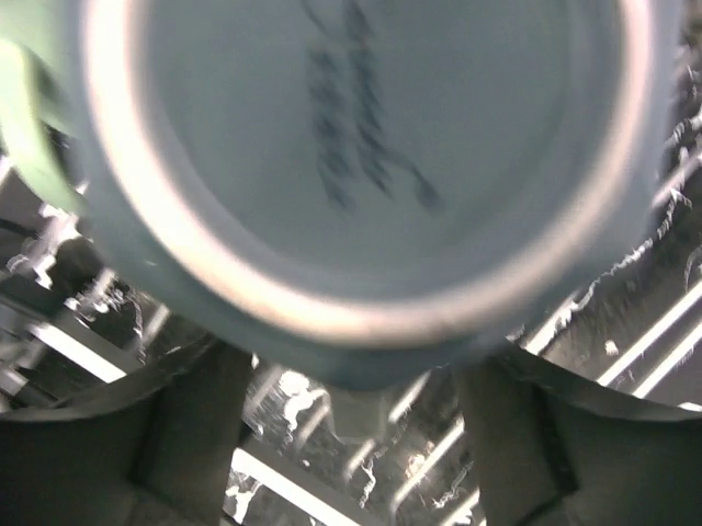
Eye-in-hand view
- the surface at (489,442) or the surface at (237,430) in front: surface at (489,442)
- depth order the surface at (208,495) vs the surface at (616,346) - farther: surface at (616,346)
- depth of the surface at (664,256) (meters): 0.197
- the surface at (488,484) depth value (meters): 0.108
- viewer distance to the surface at (196,358) (meters): 0.100
